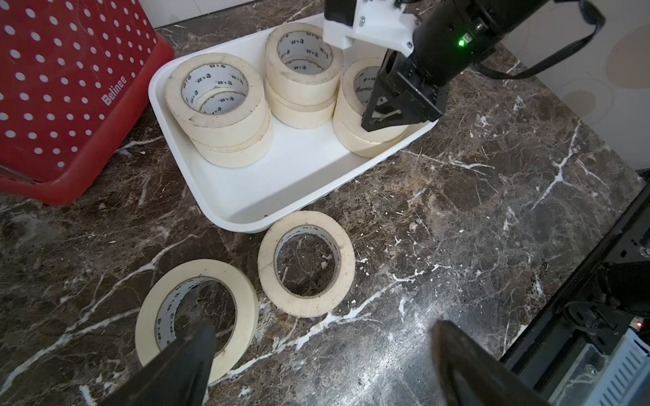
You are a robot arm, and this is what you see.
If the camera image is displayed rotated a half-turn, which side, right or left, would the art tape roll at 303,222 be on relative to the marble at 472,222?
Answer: right
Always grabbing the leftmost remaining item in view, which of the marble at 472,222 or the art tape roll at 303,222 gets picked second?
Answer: the marble
